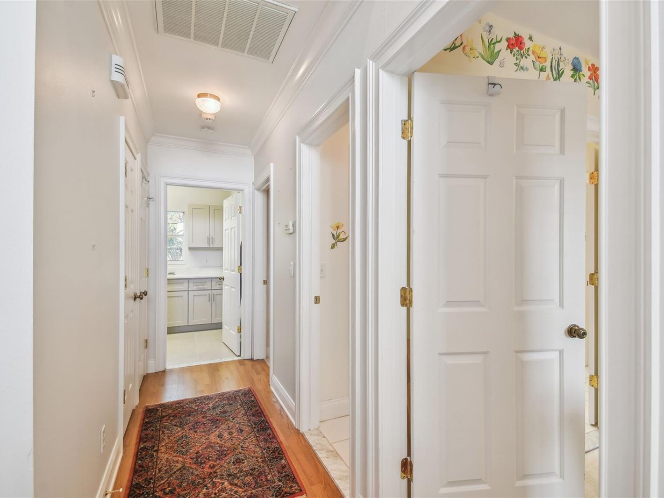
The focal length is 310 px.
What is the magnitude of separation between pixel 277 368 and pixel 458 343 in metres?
1.86

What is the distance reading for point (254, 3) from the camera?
1633mm

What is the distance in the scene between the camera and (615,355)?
531 mm

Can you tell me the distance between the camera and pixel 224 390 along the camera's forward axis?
2901 millimetres

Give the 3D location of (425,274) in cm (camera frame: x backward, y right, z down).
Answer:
(-132, 40, 11)

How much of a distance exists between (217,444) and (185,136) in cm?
304

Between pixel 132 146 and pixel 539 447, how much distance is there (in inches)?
120

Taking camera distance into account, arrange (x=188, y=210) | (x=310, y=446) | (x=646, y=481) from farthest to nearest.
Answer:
(x=188, y=210)
(x=310, y=446)
(x=646, y=481)

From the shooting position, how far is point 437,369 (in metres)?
1.33

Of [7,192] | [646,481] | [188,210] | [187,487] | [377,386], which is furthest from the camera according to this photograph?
[188,210]

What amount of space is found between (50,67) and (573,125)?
6.55 ft

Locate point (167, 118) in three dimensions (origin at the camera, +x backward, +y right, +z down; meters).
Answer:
(-3.09, -1.60, -1.26)

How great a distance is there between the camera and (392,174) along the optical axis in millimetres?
1329

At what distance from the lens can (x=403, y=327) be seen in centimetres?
135

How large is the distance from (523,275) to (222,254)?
4.76 m

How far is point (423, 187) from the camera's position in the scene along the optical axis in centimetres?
132

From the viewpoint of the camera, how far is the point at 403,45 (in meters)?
1.16

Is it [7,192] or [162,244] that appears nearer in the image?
[7,192]

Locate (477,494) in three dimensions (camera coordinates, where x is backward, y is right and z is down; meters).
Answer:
(-1.35, 0.63, 1.06)

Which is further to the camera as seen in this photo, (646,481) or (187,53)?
(187,53)

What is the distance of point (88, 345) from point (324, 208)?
159 centimetres

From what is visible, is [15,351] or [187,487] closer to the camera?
[15,351]

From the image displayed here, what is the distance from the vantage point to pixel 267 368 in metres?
3.43
